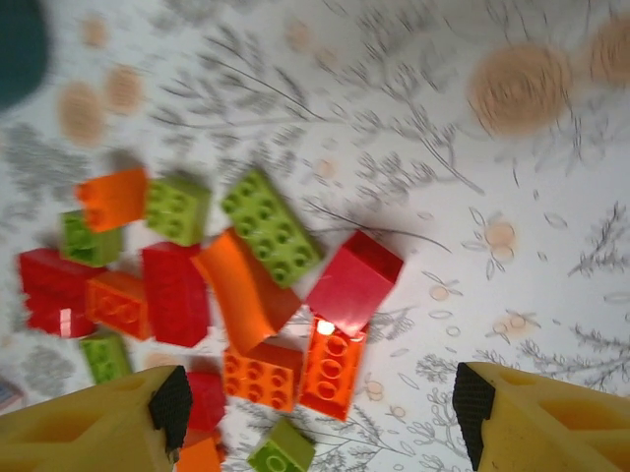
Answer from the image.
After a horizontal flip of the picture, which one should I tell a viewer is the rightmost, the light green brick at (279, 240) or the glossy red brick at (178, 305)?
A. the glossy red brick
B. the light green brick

A.

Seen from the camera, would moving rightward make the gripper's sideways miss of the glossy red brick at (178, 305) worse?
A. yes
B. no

A.

